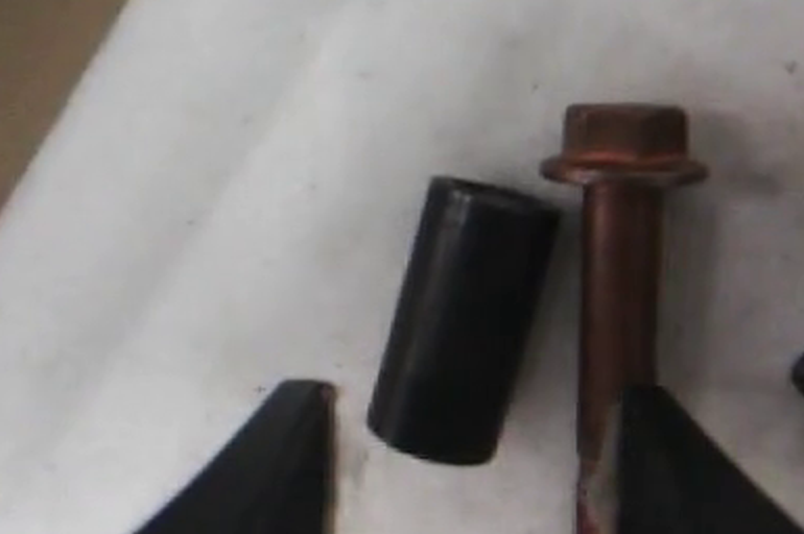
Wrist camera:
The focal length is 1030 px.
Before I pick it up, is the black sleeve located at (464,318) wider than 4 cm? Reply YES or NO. NO
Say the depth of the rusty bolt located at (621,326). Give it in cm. The camera is 12.5 cm from the rusty bolt located at (621,326).
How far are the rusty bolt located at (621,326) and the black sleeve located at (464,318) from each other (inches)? I get 0.8 in.
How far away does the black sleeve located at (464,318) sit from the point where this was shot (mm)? Close to 127 mm.
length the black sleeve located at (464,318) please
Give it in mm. It comes to about 35 mm.
